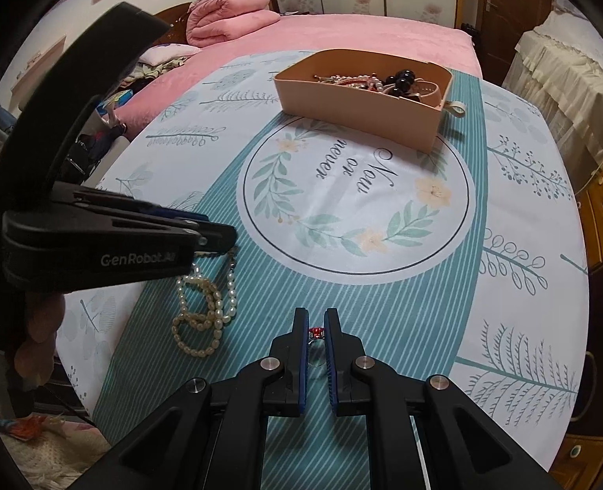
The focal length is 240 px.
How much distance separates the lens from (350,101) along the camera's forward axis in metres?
0.189

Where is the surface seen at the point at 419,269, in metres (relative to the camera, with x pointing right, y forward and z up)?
(0.076, 0.142, -0.015)

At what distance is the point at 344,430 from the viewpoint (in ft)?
0.344

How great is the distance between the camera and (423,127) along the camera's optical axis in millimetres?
167

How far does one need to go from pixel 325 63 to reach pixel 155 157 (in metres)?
0.262

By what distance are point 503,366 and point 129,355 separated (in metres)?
0.279

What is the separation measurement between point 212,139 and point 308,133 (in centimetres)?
11.8

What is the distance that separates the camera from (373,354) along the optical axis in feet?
0.406

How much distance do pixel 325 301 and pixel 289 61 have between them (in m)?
0.433

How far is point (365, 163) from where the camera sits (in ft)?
0.628

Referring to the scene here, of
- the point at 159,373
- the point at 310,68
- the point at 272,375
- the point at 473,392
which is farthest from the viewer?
the point at 310,68

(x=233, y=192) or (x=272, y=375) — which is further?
(x=233, y=192)

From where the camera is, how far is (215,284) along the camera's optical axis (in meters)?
0.163

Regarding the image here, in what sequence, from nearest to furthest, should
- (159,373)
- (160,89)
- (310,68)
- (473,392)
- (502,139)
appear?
(473,392)
(159,373)
(502,139)
(310,68)
(160,89)

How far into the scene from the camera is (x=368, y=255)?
153 mm

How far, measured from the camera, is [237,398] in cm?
6.1

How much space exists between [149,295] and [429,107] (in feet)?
0.892

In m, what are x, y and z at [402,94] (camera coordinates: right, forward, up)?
(0.093, 0.182, 0.144)

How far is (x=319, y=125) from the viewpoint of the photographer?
22.8cm

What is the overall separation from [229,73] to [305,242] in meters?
0.437

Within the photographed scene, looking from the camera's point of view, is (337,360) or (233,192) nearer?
(337,360)

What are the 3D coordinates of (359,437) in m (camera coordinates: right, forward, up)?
(0.031, 0.101, -0.108)

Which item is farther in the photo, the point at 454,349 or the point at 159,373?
the point at 159,373
